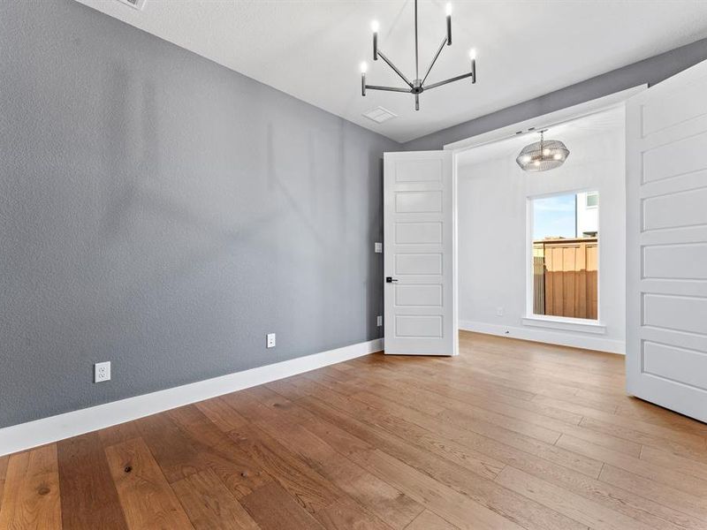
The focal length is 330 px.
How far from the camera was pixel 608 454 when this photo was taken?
1.78 meters

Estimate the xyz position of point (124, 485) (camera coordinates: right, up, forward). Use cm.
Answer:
(-112, -108, 162)

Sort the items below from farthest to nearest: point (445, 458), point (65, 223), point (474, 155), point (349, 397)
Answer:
point (474, 155) > point (349, 397) > point (65, 223) > point (445, 458)

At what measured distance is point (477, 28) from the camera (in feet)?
7.67

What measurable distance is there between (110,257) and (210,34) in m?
1.77

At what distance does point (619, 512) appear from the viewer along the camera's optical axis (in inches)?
53.1

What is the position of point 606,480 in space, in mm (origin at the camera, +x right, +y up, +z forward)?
(1246, -1057, 1561)

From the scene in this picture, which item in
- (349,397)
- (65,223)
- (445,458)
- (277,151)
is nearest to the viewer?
(445,458)

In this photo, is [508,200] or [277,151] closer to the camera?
[277,151]

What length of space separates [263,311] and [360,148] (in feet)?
7.51

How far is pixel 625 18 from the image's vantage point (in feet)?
7.25

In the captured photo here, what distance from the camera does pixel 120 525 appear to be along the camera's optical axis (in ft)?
4.49

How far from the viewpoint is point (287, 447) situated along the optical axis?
1933mm

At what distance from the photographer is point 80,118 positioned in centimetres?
218

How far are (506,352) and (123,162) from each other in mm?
4282

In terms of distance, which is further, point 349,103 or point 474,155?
point 474,155

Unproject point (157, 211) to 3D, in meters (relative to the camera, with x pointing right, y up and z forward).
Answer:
(-1.45, 0.40, 2.47)

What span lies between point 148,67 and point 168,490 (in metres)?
2.75

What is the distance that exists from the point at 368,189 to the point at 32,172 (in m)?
3.02

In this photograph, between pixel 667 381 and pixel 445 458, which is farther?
pixel 667 381

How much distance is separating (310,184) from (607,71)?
2.93 m

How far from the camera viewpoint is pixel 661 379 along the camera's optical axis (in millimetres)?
2361

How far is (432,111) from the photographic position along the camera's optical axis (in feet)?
11.9
